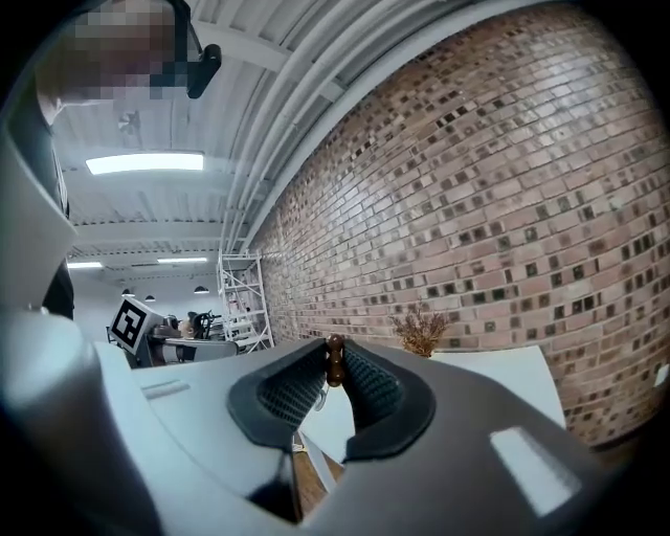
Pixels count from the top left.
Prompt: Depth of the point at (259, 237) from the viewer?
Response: From the lens, the point at (259, 237) is about 244 centimeters away.

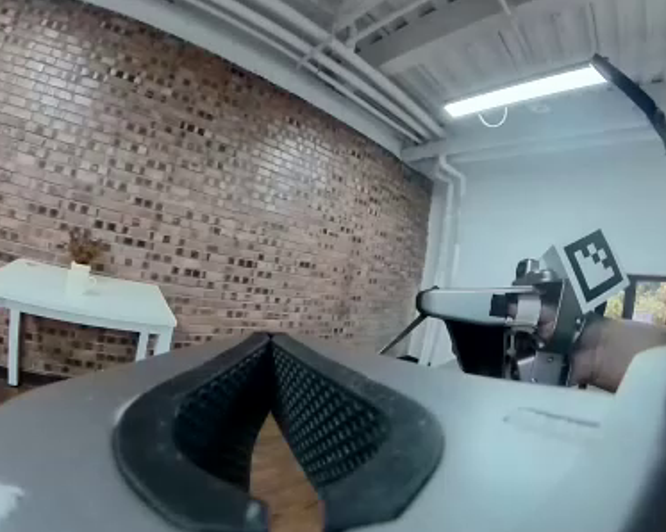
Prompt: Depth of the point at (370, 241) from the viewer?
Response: From the lens, the point at (370, 241) is about 270 centimeters away.

